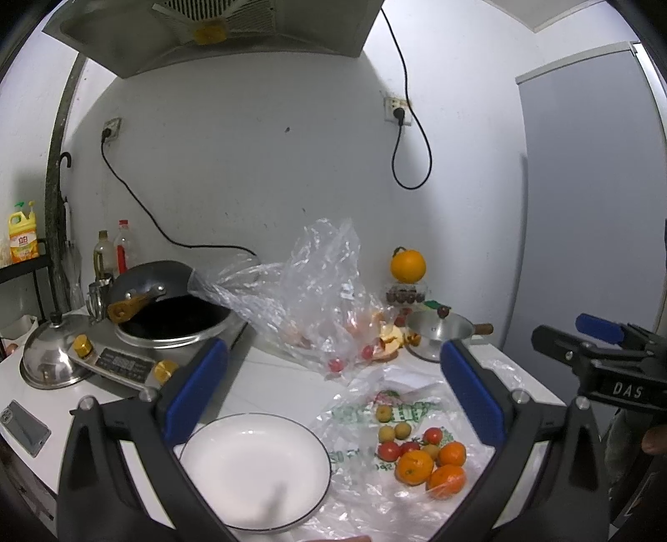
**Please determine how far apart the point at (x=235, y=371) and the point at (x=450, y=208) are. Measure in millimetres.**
767 millimetres

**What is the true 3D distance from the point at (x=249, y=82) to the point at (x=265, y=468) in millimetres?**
909 millimetres

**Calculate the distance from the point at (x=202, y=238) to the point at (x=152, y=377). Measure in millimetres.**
494 millimetres

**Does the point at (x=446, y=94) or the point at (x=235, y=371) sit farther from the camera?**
The point at (x=446, y=94)

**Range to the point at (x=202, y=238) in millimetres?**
688 millimetres

